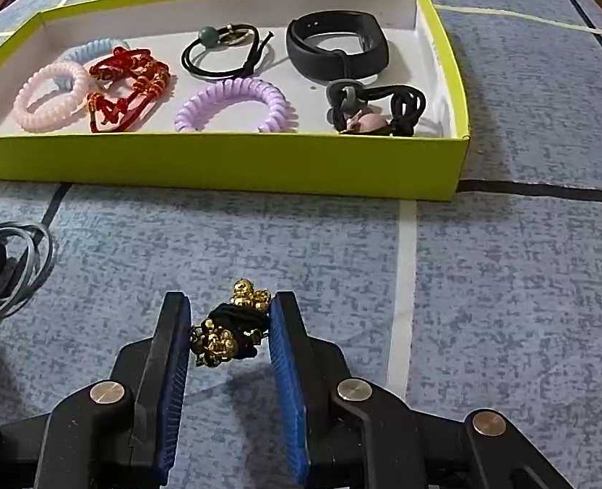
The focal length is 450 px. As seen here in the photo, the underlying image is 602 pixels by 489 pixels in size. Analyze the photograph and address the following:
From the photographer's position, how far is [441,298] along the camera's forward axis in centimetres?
15.0

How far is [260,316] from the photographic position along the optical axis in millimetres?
121

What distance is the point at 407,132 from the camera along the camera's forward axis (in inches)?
6.97

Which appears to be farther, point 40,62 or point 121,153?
point 40,62

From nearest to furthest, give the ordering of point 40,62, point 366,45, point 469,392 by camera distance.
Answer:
1. point 469,392
2. point 366,45
3. point 40,62

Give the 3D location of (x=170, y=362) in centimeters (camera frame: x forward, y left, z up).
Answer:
(9.2, 2.7, -2.6)

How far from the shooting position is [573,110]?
0.658ft

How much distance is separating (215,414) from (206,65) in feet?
0.63

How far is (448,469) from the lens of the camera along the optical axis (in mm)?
72

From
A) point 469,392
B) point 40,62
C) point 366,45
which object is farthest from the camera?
point 40,62

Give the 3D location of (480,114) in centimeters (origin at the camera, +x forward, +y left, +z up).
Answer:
(20.3, -9.1, 6.1)

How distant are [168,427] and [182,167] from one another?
0.12 meters

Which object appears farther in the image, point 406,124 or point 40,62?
point 40,62

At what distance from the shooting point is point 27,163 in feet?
0.59

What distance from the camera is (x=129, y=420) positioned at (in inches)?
2.95

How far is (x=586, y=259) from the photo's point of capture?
15.2 cm

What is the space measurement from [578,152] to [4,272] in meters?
0.27

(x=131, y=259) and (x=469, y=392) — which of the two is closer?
(x=469, y=392)

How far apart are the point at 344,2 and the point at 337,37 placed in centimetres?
2.5

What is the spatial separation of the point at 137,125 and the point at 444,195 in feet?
0.50

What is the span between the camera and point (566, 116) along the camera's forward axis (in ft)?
0.65

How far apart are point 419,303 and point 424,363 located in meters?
0.02

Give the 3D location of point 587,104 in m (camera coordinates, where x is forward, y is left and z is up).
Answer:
(0.204, -0.165, 0.071)
